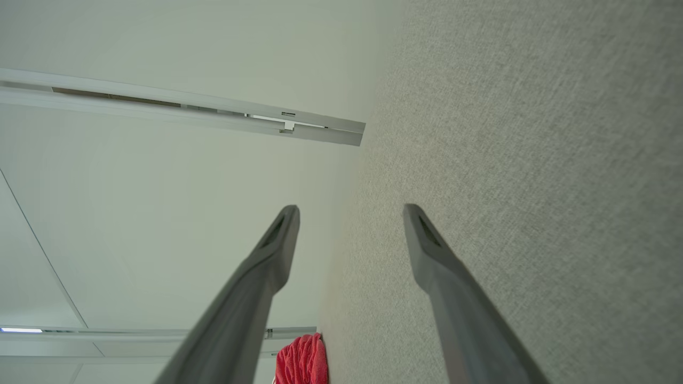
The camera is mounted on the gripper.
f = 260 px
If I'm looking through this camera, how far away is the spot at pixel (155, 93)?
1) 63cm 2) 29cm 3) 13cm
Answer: 1)
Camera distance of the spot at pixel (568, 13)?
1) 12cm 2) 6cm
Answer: 1)
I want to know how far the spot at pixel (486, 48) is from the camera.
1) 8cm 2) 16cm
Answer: 2)
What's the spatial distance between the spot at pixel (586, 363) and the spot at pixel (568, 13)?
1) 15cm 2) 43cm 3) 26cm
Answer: 1)
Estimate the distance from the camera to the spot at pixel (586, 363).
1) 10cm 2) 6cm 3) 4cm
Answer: 1)
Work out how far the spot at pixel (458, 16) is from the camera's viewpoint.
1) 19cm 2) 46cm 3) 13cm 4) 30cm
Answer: 1)
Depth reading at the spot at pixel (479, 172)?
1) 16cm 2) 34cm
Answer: 1)
